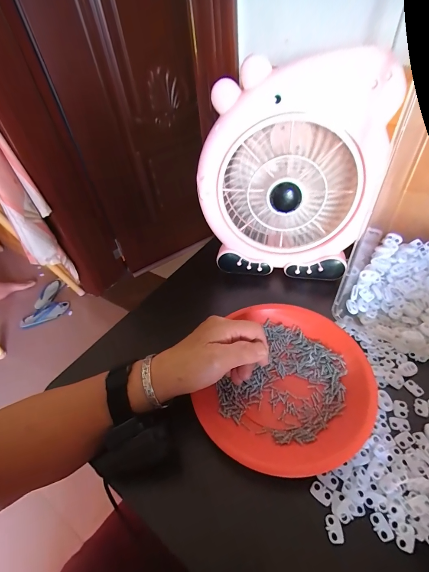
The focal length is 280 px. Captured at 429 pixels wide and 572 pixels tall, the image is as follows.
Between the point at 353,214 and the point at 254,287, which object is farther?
the point at 254,287

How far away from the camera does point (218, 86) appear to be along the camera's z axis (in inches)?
13.15

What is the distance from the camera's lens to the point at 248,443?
285 millimetres

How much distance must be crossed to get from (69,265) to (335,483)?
1.44m

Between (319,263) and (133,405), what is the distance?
323 mm

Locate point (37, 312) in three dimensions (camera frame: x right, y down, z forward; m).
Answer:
(-0.945, 0.143, 1.507)

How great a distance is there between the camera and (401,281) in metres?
0.39

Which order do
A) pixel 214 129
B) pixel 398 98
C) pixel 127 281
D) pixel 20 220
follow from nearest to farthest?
pixel 398 98 < pixel 214 129 < pixel 20 220 < pixel 127 281

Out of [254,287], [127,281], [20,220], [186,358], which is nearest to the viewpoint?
[186,358]

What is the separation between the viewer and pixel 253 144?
17.86 inches

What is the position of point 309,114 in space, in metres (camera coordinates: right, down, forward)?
(0.109, -0.196, 0.321)

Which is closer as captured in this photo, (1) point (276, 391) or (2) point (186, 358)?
(2) point (186, 358)

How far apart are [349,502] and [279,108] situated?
1.324 feet

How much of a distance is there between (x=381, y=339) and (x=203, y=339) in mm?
243

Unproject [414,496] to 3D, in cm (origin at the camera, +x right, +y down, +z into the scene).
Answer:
(17.5, 18.4, 24.7)

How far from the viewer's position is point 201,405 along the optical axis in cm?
30.0

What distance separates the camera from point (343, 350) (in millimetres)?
336

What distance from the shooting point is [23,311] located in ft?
5.11

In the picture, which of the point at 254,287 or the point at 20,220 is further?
the point at 20,220

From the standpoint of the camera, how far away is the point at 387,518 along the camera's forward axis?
0.24m

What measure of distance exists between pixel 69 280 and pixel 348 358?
1536mm

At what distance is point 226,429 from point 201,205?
0.990ft

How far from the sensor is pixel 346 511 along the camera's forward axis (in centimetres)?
24.5
